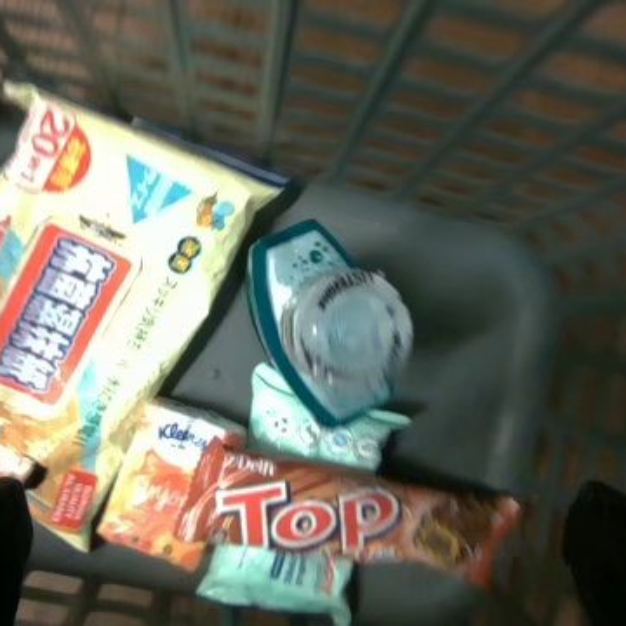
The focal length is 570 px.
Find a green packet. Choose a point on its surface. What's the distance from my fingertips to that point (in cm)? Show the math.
Where the fingertips would meet: at (289, 513), depth ≈ 9.5 cm
Green packet: at (277, 581), depth ≈ 28.2 cm
Ahead = object depth - fingertip depth = 28.2 - 9.5 = 18.7 cm
Right of the fingertips ≈ -0.8 cm
Down from the fingertips ≈ 10.1 cm
Distance = √(ahead² + right² + down²) = √(18.7² + (-0.8)² + 10.1²) = 21.3 cm
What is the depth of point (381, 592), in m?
0.31
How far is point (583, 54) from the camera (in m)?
0.15
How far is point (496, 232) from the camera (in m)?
0.32
